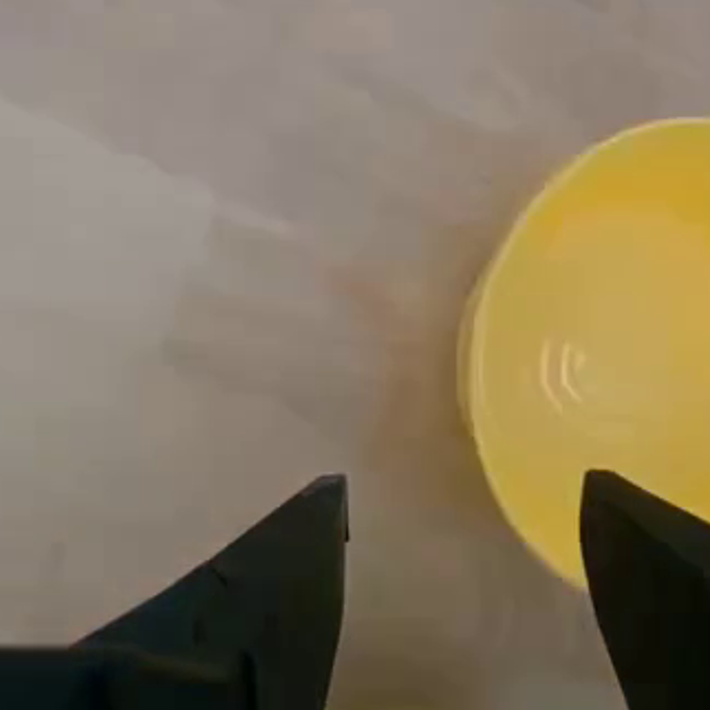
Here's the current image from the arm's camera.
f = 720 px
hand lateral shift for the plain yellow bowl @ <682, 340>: right 0.088 m
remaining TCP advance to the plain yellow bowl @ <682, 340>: 0.133 m
